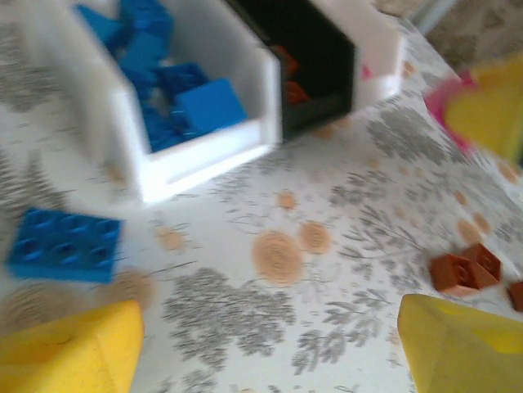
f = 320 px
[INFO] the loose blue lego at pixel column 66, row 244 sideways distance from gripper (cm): 10.2 left
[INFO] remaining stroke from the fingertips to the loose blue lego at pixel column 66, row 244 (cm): 6.3
